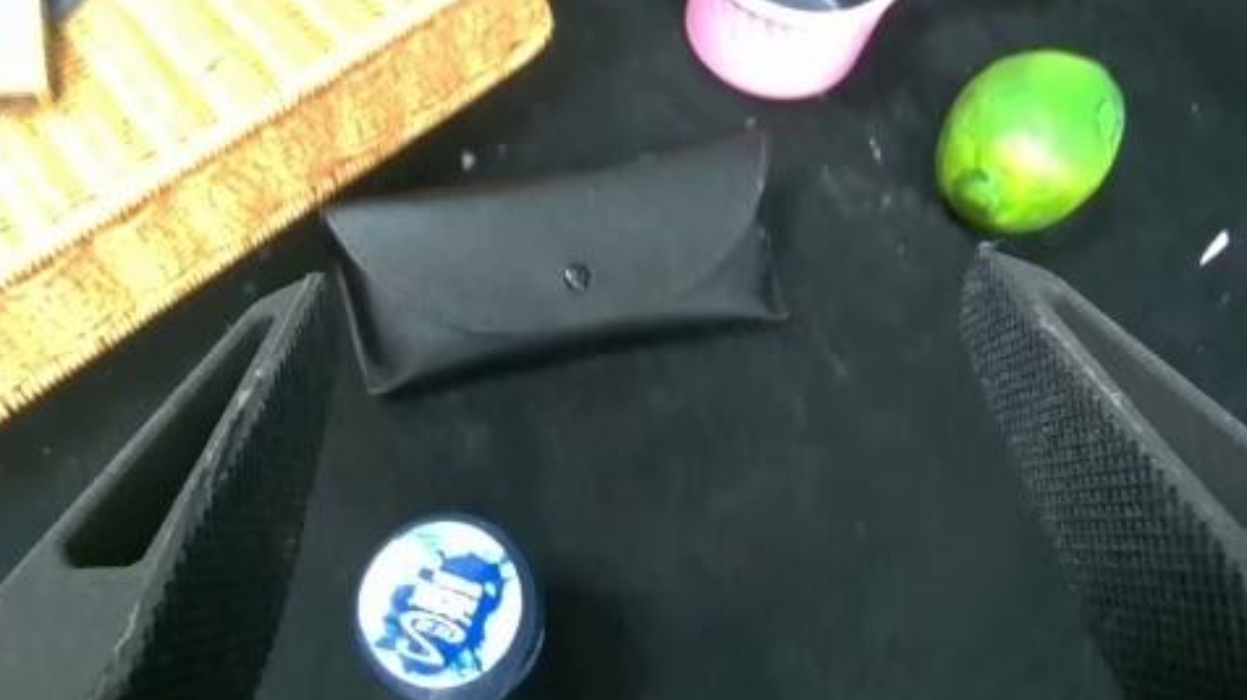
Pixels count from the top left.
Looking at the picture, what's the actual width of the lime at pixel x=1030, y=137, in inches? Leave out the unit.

2.4

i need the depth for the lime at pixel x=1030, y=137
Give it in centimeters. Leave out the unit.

31.3

